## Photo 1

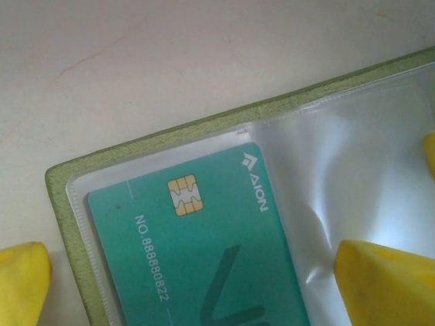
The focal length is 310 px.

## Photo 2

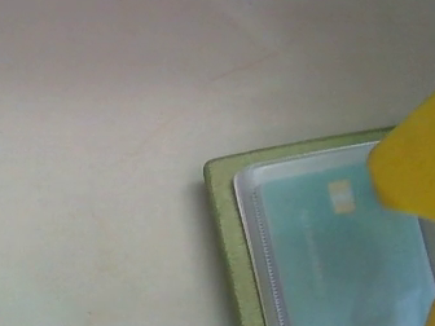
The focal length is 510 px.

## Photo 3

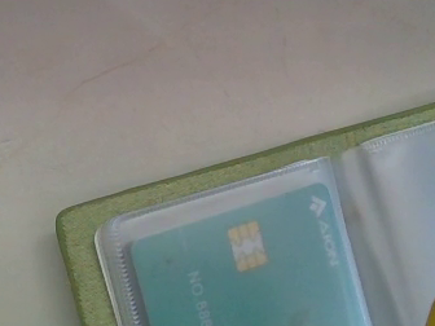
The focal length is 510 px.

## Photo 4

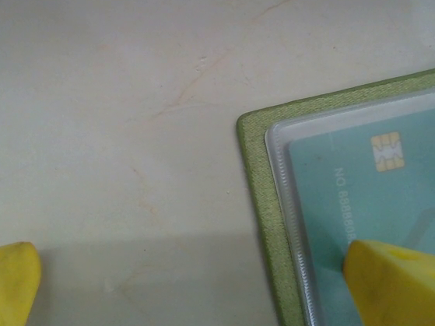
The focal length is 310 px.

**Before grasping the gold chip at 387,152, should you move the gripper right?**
Yep

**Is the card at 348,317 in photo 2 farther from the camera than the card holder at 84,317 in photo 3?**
Yep

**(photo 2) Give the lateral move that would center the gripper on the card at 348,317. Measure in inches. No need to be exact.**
2 inches to the right

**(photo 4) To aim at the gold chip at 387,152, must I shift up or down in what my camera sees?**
Up

